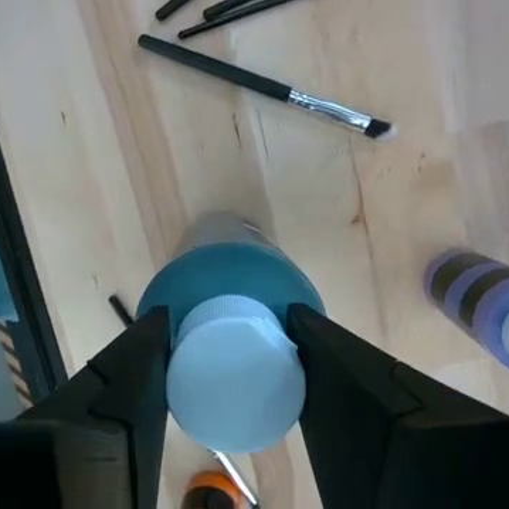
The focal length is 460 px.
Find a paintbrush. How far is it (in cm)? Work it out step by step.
Pixel: (376, 128)
Opposite edges: (141, 36), (392, 135)
Size in the image = sqrt((392 - 141)^2 + (135 - 36)^2) = 270 px
True size ≈ 13.5 cm
Distance = focal length * true size / size in the image = 460 * 13.5 / 270 = 23.0 cm
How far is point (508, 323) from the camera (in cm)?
15.2
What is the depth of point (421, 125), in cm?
22.2
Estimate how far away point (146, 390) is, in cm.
7.2
